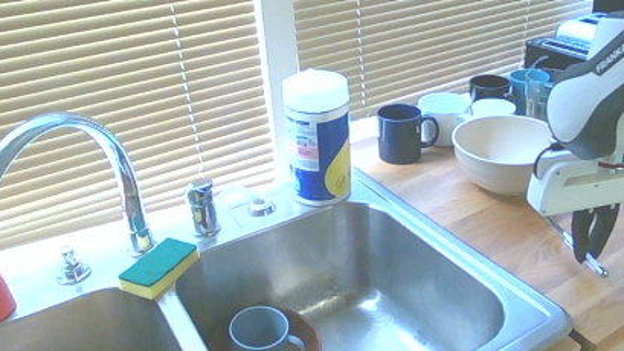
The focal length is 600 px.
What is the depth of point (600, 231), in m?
0.826
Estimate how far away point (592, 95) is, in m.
0.586
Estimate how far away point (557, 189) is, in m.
0.756
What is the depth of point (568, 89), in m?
0.617
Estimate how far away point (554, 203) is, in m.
0.763
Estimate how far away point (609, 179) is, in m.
0.770
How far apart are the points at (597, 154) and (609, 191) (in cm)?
19.7
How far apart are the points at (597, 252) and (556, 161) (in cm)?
18.5
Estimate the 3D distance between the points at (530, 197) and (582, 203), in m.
0.067
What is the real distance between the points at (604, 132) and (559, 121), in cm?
5.0
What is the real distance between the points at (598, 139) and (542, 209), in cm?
19.3
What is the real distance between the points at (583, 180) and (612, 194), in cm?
5.2
